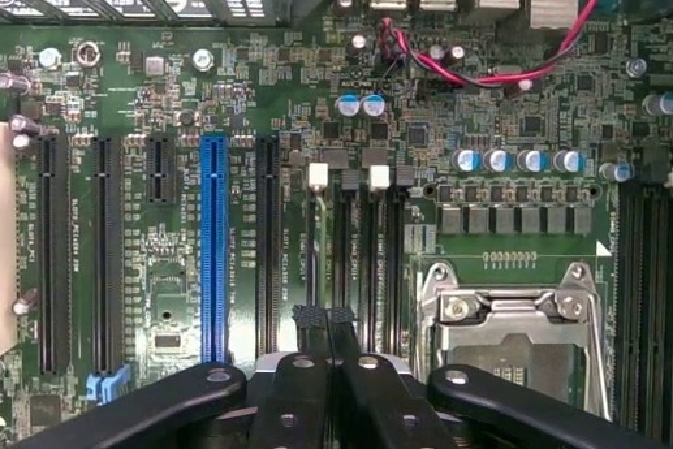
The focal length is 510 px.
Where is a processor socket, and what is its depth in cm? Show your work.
Position in the image: (512, 324)
Endpoints: (434, 341), (602, 340)
Span in pixels = sqrt((602 - 434)^2 + (341 - 340)^2) = 168 px
Physical span ≈ 6.8 cm
Distance = focal length * physical span / span in pixels = 510 * 6.8 / 168 = 20.6 cm
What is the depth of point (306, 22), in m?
0.199
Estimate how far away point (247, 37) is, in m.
0.198
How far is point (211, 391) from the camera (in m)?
0.093
